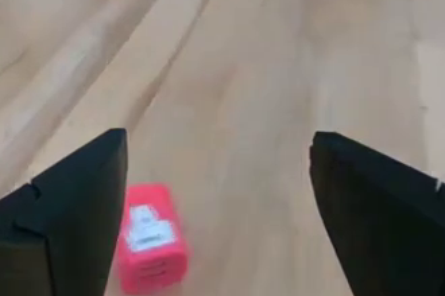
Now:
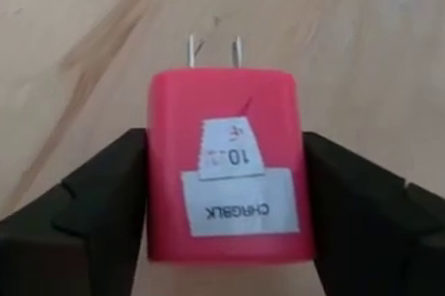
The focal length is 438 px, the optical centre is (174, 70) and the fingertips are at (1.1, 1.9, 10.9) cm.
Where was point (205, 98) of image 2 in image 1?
[132, 198]
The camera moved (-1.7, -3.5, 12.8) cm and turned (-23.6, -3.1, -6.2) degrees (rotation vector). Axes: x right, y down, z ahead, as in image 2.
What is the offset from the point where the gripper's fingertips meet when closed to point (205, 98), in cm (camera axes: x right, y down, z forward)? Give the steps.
Match in image 1: (132, 198)
Lens distortion: small
Without the rotation = (132, 198) rotated by (23.6, 3.1, 6.2) degrees = (154, 10)
Disparity in y = 10 − 98 = -88 px
Pixels from centre = 10 − 70 = -60 px
Depth = (focal length × move down − pixels from centre × move ahead) ÷ disparity = (438 × (-3.5) − (-60) × 12.8) ÷ (-88) = (-1533 − (-768)) ÷ (-88) = -765 ÷ (-88) = 8.7 cm
Right of the camera = (x − centre x) × depth ÷ focal length = (205 − 174) × 8.7 ÷ 438 = 0.6 cm
Down from the camera = (y − centre y) × depth ÷ focal length = (98 − 70) × 8.7 ÷ 438 = 0.6 cm
From the fingertips = (right, down, depth) − fingertips = (0.6, 0.6, 8.7) − (1.1, 1.9, 10.9) = (-0.5, -1.3, -2.2) cm
If I closed now, would that point be between the fingertips? no
